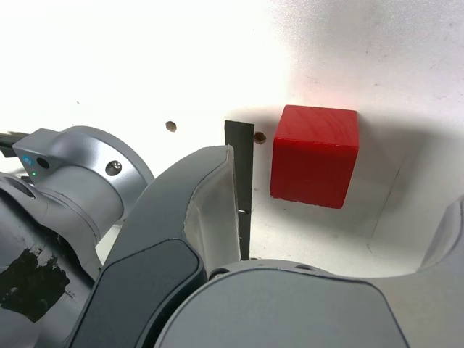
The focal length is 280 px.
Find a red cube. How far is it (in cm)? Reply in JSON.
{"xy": [316, 139], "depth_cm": 13.7}
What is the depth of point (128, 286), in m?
0.065
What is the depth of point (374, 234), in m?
0.208
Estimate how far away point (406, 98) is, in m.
0.146
